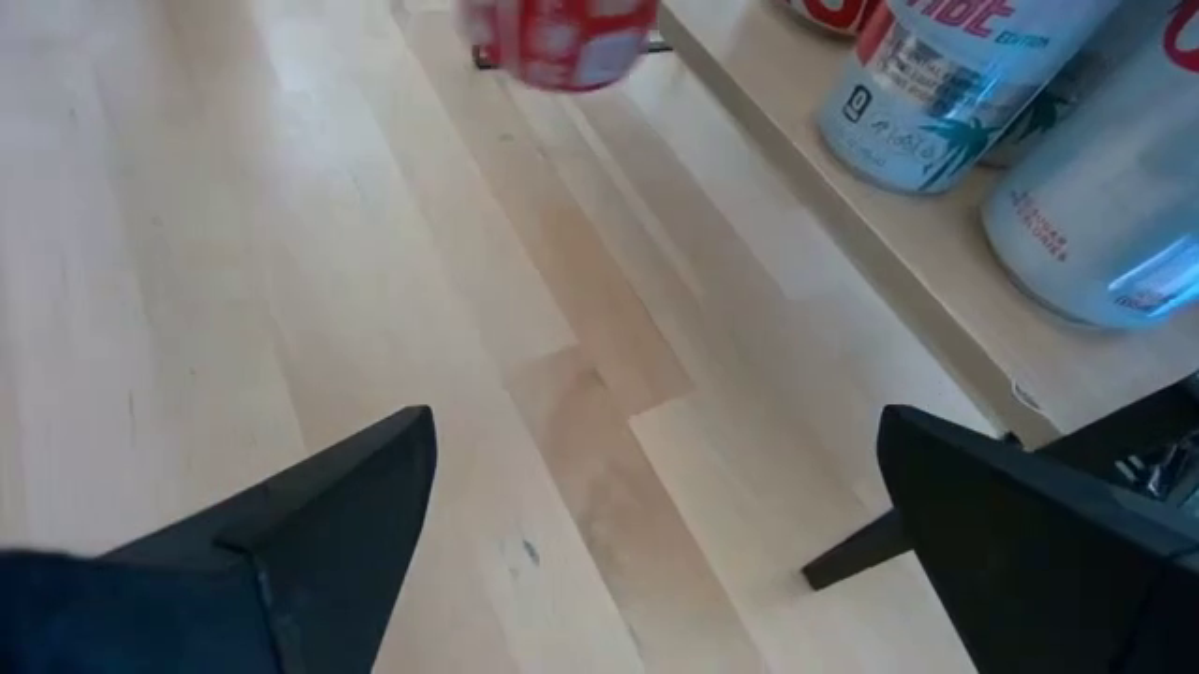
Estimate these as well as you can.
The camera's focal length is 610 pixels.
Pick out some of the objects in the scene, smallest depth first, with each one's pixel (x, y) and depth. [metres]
white soda can: [1098, 223]; 0.168 m
wooden shelf: [1042, 377]; 0.173 m
white soda can: [1121, 34]; 0.180 m
white soda can: [928, 87]; 0.181 m

